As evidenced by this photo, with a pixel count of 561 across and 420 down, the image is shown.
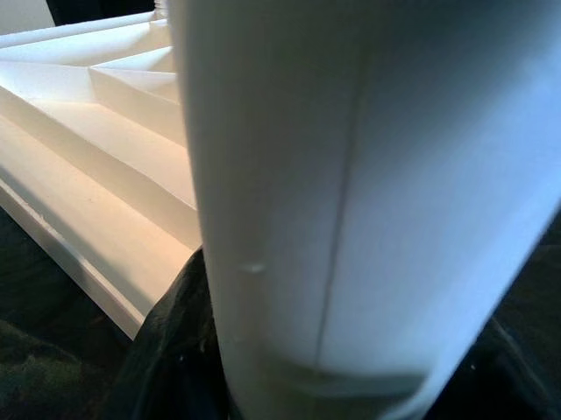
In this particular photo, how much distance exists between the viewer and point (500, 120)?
0.048 m

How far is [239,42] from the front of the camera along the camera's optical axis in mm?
43

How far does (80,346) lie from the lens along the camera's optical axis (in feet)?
0.495

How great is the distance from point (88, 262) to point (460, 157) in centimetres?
17.0

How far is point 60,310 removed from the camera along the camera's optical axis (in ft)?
0.543

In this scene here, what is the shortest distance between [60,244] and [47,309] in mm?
32

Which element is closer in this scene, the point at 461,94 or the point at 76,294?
the point at 461,94

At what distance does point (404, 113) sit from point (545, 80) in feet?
0.072

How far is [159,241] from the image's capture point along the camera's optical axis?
184 mm

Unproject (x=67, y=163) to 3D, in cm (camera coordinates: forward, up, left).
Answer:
(22.5, 2.7, 13.5)

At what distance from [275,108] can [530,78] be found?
0.034 metres

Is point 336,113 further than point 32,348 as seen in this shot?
No

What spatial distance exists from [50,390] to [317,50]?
0.160m

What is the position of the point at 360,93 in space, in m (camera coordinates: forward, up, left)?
(0.042, 0.014, -0.010)

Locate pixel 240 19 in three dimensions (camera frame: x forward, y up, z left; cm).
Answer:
(4.2, 2.2, 0.5)

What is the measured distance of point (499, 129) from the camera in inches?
1.92

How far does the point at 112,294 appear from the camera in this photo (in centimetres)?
15.6

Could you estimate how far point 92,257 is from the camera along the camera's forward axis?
0.564 feet

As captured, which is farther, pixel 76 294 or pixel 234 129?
pixel 76 294

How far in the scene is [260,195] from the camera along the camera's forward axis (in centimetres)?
5.1
